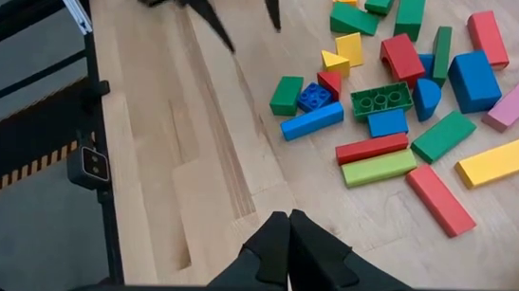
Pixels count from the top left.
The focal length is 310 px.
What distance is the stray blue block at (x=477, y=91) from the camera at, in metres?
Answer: 0.319
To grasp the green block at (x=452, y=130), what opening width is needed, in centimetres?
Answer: 3.1
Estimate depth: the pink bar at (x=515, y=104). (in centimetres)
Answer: 31.9
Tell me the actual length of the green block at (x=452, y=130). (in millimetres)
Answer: 64
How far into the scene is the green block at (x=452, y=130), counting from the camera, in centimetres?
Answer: 32.7
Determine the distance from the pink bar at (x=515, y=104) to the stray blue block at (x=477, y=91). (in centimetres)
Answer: 4.2
